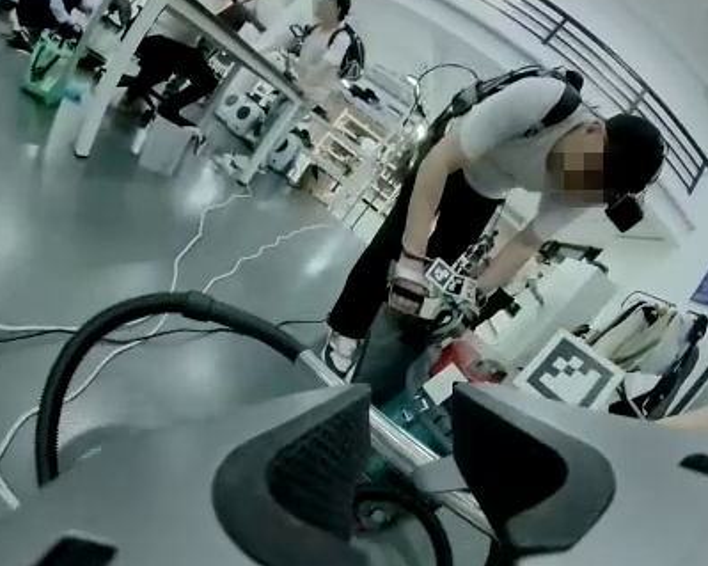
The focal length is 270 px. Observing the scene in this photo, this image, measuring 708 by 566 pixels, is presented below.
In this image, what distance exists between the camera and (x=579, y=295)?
281.8 centimetres

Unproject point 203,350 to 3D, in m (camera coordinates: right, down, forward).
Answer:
(-0.413, 0.185, 0.713)

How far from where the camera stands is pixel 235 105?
272.1cm

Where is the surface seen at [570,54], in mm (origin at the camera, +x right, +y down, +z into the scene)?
(2426, -2715, 1843)

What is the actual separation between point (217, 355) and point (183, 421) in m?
0.209

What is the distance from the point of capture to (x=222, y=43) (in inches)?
35.67

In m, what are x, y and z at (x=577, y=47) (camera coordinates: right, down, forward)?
(2.538, -2.841, 1.783)

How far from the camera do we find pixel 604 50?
5.471 ft

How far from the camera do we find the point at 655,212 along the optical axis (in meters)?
1.889

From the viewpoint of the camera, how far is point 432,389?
0.556 metres

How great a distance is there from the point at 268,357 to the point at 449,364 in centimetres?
55.3

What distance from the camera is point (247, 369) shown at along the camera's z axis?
0.768 m

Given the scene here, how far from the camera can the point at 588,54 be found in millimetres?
1764

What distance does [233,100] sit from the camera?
2723 mm
